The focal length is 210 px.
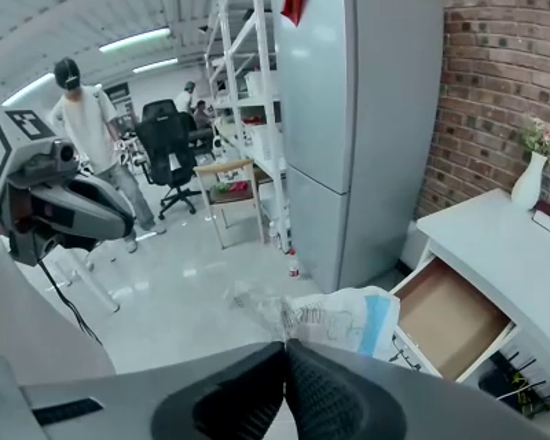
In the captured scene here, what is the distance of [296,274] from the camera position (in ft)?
4.656

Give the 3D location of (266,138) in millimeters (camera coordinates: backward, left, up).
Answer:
(-1499, 68, 607)

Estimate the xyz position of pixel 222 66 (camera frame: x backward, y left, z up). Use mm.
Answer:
(-2130, 623, 1797)

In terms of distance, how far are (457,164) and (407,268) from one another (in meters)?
0.823

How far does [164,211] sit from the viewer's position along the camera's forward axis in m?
2.387

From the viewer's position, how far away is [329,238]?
1.039 m

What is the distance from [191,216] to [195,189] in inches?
27.19

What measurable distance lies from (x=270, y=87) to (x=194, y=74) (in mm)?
5866

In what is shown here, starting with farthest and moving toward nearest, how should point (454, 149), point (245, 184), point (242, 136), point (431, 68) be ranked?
point (242, 136) > point (245, 184) > point (454, 149) > point (431, 68)

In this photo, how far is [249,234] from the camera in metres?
1.934

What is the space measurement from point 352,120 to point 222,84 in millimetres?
4130

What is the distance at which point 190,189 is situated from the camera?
2.882 metres

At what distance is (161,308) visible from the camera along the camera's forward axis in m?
1.301

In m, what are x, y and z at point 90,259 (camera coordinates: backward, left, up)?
(-1.841, 2.038, -0.393)

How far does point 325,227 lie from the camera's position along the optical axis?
105.0 centimetres

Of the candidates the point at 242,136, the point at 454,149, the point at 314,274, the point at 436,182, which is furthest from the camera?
the point at 242,136

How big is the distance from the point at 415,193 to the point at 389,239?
12.93 inches

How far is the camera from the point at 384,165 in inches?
33.96

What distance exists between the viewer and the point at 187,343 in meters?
1.080

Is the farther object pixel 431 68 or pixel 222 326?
pixel 222 326

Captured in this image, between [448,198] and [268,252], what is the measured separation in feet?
4.373

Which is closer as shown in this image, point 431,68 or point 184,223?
point 431,68

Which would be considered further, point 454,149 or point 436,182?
point 436,182
